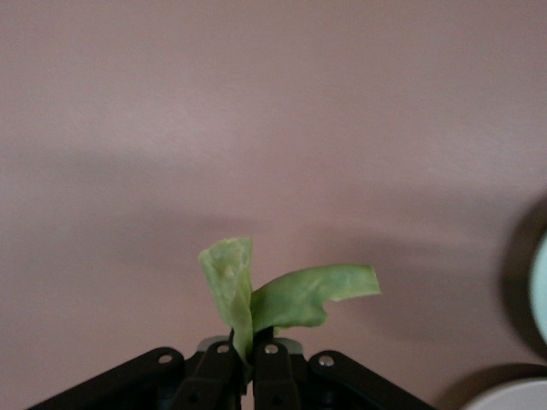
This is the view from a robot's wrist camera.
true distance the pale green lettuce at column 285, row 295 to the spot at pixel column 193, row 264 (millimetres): 216
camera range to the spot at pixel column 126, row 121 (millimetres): 331
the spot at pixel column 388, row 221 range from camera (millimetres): 314
